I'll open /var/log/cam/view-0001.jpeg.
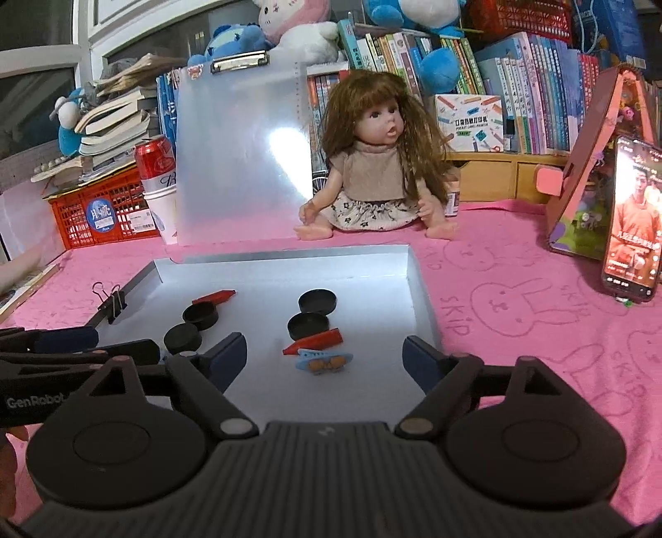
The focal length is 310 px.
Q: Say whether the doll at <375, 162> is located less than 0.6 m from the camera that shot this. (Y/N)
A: Y
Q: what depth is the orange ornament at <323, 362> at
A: 0.201 m
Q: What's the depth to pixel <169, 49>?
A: 0.587 m
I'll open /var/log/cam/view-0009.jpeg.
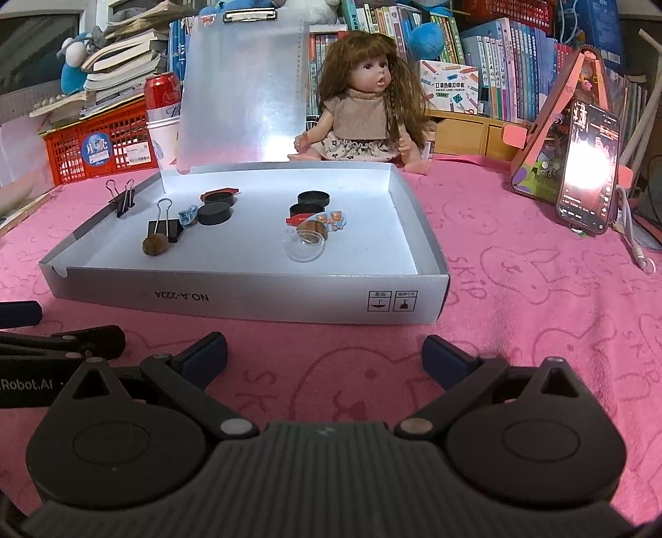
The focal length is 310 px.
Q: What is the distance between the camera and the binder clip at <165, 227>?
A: 0.252 m
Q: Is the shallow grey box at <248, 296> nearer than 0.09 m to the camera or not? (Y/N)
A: N
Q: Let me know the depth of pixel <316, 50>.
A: 0.456 m
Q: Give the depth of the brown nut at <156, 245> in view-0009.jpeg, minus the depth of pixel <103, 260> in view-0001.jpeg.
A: -0.229 m
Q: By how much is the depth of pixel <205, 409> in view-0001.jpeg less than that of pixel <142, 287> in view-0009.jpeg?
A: 0.106 m
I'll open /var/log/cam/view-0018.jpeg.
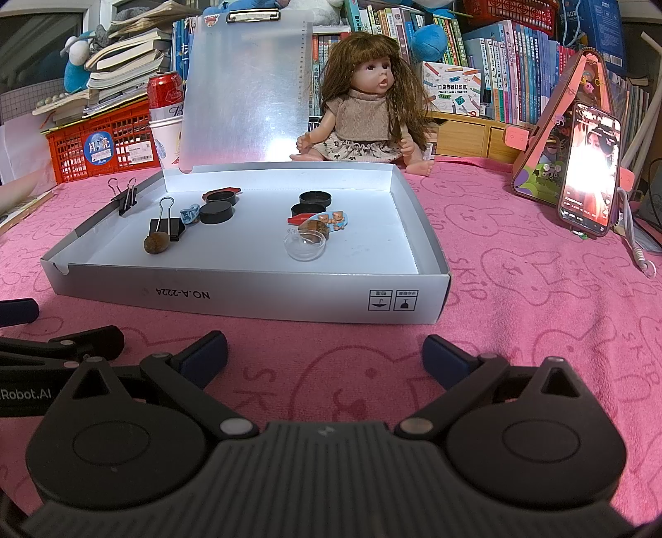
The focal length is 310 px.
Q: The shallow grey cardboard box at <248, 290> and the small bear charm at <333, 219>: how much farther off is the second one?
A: 0.099 m
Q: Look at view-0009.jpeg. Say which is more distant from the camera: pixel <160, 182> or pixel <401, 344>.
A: Pixel <160, 182>
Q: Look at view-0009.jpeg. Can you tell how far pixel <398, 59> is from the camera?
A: 0.404 m
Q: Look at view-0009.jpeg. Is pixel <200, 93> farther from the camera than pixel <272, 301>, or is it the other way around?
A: Pixel <200, 93>
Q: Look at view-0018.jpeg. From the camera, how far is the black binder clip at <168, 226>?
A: 0.252 m
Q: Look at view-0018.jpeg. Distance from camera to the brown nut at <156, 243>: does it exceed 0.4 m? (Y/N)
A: N
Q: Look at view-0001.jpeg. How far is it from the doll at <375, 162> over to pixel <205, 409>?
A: 0.387 m
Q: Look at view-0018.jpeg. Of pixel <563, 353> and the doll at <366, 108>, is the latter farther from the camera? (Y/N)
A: Y
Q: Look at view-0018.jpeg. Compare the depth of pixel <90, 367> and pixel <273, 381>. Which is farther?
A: Pixel <273, 381>
